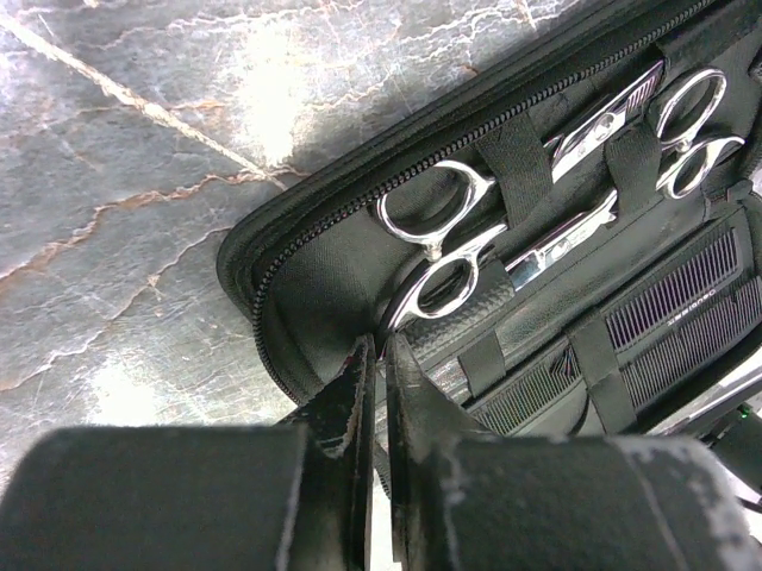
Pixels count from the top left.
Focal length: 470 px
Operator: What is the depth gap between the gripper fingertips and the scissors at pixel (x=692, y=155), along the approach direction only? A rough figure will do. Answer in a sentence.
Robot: The scissors at pixel (x=692, y=155) lie ahead of the gripper tips, along the gripper axis, by 0.07 meters.
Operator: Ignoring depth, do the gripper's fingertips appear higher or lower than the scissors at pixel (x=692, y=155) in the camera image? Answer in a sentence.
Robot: The gripper's fingertips are lower in the camera image.
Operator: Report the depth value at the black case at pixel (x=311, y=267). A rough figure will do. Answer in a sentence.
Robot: The z-distance from the camera to the black case is 0.13 meters.
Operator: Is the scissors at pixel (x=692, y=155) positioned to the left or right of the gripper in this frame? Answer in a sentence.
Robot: Measured against the claw, the scissors at pixel (x=692, y=155) lie right.
